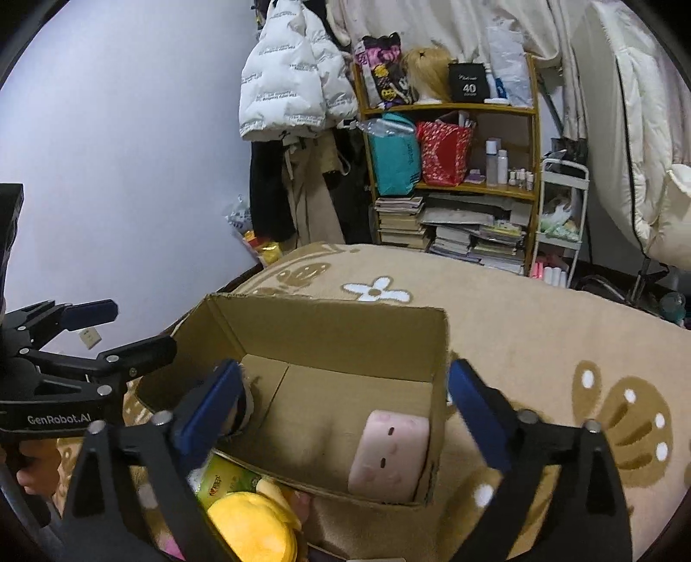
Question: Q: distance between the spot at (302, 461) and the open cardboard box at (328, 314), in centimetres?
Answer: 14.6 cm

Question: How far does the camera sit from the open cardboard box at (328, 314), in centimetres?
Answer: 23.5 cm from the camera.

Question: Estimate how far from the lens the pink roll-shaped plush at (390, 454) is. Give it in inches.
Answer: It's 6.4 in away.

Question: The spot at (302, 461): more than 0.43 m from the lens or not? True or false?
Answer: False.

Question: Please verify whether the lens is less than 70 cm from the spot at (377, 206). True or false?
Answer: False.

